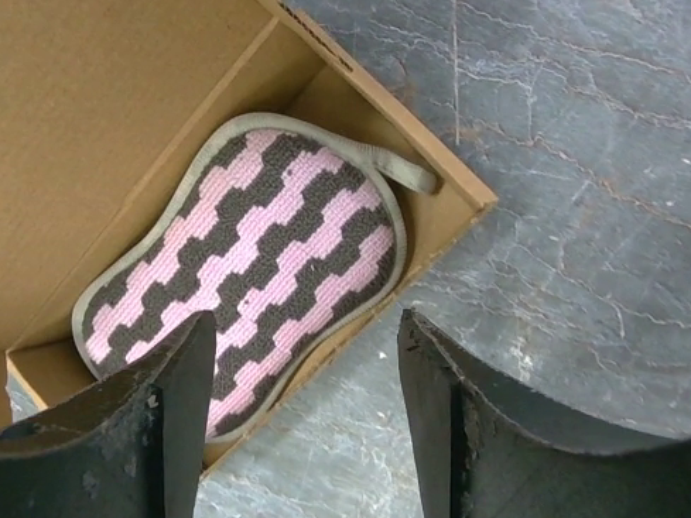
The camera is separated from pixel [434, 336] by 123 mm.
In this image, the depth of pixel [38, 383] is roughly 214 mm.
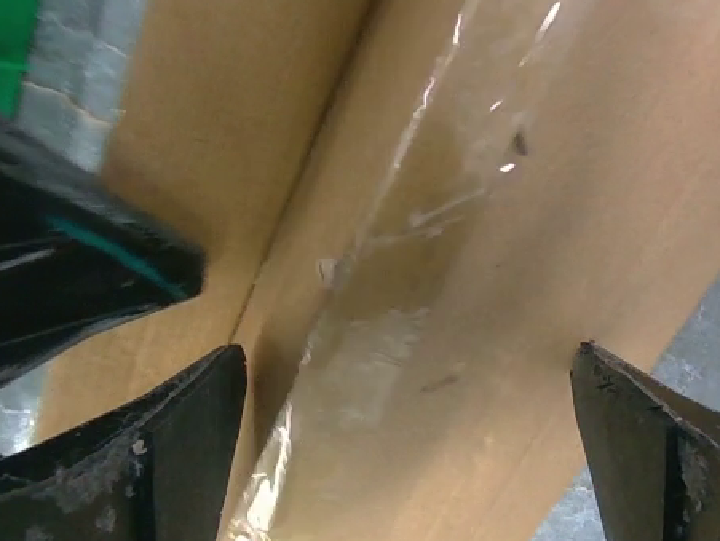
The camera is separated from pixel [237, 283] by 160 mm.
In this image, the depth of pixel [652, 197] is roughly 131 mm.
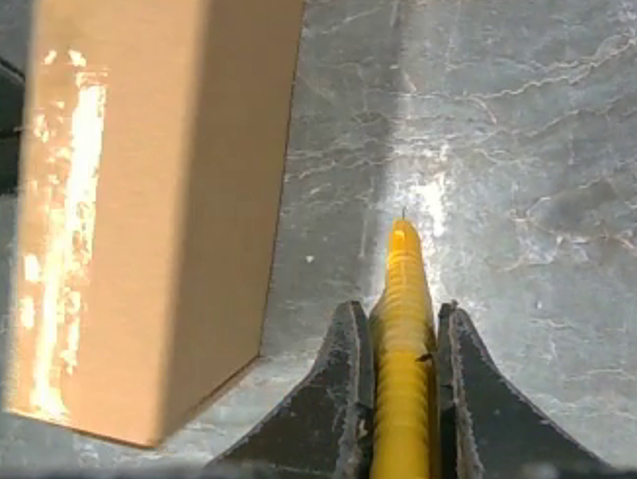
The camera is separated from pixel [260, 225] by 297 mm.
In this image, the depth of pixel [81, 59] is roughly 232 mm.
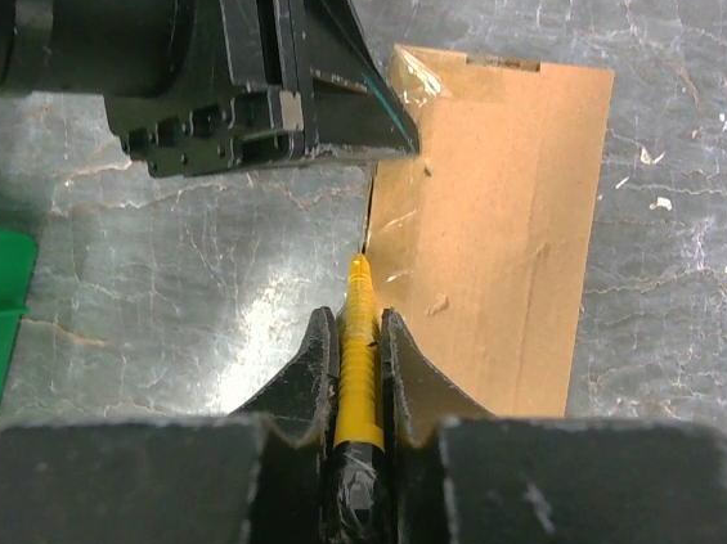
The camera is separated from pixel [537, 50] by 251 mm.
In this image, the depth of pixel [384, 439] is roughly 89 mm.
